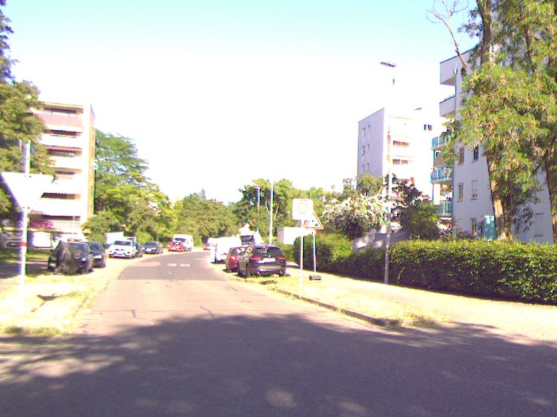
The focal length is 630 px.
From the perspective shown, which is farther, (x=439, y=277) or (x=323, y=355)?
(x=439, y=277)

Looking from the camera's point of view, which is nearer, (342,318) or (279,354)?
(279,354)

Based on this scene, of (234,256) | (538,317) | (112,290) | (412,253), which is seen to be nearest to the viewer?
(538,317)

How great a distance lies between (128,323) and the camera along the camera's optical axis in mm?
12675

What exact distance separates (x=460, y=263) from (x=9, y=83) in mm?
32033

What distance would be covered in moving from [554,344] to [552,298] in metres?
6.65

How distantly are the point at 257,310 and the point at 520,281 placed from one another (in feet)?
23.4

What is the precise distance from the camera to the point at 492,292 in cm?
1800

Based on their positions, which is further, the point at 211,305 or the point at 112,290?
the point at 112,290

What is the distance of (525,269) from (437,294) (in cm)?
289

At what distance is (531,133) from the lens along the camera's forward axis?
65.7ft

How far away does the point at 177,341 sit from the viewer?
34.1 feet

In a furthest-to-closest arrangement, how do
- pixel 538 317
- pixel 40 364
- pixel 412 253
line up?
pixel 412 253
pixel 538 317
pixel 40 364

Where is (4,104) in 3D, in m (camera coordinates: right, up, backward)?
(-16.13, 5.95, -43.19)

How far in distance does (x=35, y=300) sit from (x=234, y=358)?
333 inches

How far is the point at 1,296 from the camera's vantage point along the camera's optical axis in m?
16.0

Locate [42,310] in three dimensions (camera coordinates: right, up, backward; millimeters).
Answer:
(-4506, -1955, -13551)

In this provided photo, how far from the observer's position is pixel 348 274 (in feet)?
92.5

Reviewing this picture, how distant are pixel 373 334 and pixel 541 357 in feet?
10.6

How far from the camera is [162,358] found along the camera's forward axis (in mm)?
8847

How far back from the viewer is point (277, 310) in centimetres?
1503

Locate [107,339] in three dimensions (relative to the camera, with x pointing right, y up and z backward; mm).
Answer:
(-2651, -2040, -10793)

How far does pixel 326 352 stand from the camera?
358 inches
